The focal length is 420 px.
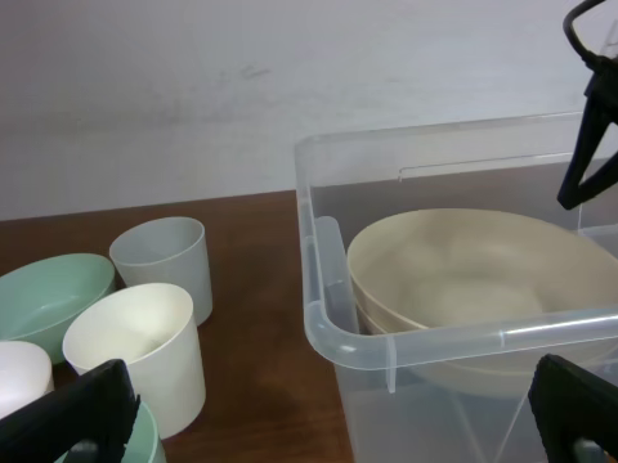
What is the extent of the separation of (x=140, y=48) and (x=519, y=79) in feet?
1.644

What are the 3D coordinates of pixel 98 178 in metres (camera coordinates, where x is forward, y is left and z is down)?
(0.607, 0.295, -0.075)

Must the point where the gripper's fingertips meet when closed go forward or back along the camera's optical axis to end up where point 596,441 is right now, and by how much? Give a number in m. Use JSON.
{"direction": "back", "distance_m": 0.024}

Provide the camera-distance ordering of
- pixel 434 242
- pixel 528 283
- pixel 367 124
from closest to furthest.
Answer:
pixel 528 283 → pixel 434 242 → pixel 367 124

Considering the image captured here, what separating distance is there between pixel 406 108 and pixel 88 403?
562 mm

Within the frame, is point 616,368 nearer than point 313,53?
Yes

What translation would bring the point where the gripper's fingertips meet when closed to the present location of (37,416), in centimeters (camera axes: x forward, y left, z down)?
(-2.5, 5.0, -0.4)

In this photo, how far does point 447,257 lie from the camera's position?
378 mm

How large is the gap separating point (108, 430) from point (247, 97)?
0.520 m

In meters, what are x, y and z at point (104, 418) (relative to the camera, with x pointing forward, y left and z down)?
(0.087, 0.041, 0.038)

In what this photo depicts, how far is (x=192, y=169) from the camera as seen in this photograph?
0.605 metres

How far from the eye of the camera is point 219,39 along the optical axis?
0.524m

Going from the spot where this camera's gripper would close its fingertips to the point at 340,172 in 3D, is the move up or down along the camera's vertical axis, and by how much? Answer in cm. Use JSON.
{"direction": "up", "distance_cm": 8.8}

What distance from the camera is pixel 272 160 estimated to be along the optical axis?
60.3cm

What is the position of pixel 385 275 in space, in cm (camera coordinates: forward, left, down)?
(34.8, -6.5, 3.7)

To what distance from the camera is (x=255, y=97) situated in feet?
1.837

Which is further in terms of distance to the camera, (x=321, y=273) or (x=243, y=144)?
(x=243, y=144)

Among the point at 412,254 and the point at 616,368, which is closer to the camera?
the point at 616,368

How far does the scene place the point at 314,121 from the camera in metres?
0.578

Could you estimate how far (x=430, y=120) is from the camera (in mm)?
584

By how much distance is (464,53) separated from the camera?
542 millimetres

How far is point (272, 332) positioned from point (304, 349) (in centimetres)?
3.6

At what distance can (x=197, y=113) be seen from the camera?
568 millimetres

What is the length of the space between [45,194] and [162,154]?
181mm

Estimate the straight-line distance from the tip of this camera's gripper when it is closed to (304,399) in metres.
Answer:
0.222

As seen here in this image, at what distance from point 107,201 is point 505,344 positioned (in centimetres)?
60.4

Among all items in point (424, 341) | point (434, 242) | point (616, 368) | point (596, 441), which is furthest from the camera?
point (434, 242)
